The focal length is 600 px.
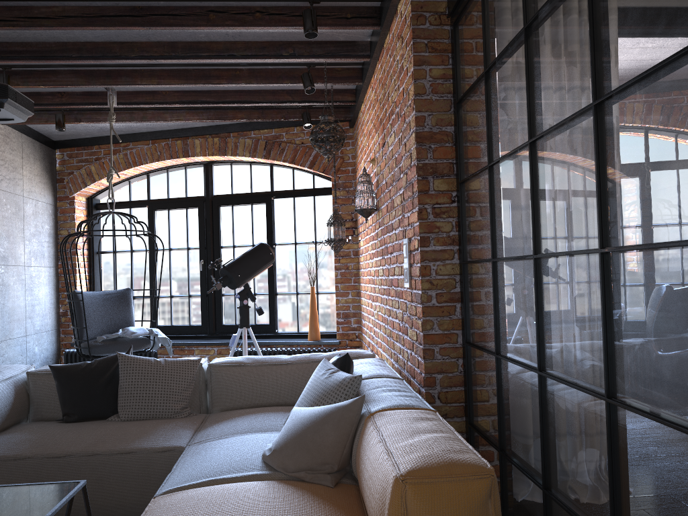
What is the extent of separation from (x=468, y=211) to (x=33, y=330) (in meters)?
4.89

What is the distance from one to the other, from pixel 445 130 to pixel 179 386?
201cm

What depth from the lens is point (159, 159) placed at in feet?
20.4

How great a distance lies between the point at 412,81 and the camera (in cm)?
288

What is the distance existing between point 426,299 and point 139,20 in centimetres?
228

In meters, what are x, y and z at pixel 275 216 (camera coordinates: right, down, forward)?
(-5.07, -3.41, 44.30)

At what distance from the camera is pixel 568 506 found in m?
1.76

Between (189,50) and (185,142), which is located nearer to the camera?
(189,50)

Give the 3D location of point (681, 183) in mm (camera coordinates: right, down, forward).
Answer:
(680, -159, 1201)

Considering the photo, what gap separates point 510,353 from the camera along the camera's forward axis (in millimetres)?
2218

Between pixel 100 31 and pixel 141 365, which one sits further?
pixel 100 31

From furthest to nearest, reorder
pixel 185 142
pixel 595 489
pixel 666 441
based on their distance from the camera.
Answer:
pixel 185 142 > pixel 595 489 > pixel 666 441

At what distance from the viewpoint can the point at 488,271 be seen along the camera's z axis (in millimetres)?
2449

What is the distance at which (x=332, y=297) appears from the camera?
145 ft

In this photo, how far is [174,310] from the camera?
142 ft

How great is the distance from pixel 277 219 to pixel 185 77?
1579 inches

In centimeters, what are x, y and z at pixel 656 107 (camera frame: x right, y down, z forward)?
(67, -33, 128)

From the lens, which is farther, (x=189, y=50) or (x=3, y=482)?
(x=189, y=50)

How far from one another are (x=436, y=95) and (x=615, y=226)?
1579 millimetres

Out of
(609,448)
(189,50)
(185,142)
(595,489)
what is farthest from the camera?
(185,142)

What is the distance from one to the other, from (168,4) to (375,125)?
5.11 ft

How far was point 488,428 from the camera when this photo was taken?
2515mm

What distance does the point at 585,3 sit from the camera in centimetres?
157
